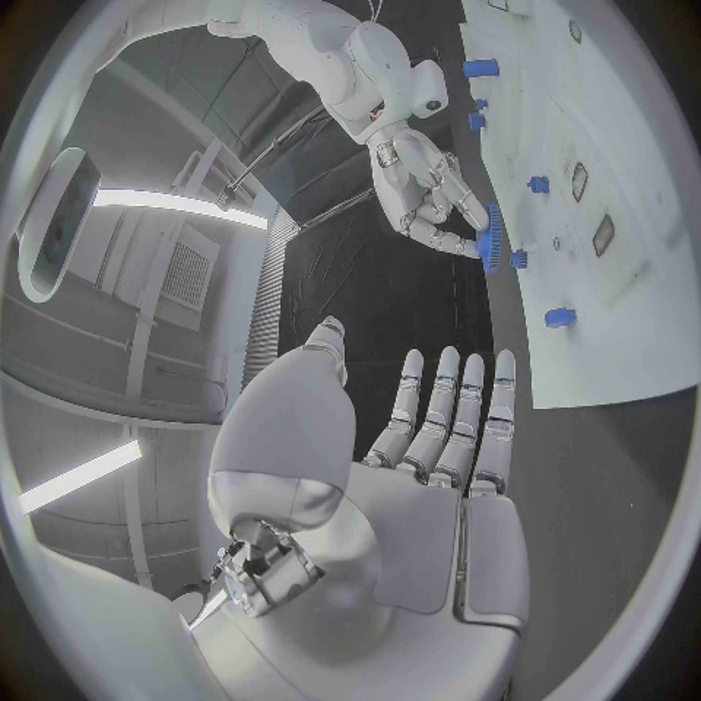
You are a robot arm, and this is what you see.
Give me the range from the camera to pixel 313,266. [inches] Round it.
Around 51 in.
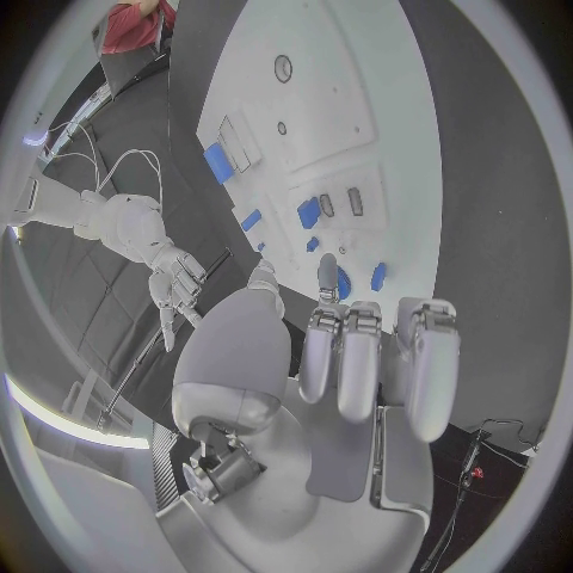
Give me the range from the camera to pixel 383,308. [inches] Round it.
Around 8 in.
